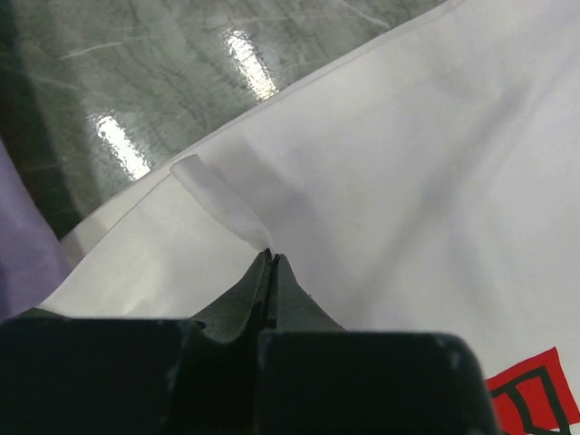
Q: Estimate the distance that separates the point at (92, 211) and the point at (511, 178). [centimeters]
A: 23.1 cm
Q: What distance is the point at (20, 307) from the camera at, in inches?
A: 6.0 in
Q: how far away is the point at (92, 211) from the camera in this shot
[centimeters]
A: 18.8 cm
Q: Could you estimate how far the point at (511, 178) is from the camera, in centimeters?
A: 19.8 cm
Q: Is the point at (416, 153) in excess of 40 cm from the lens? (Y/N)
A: N
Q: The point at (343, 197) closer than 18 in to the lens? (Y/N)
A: Y
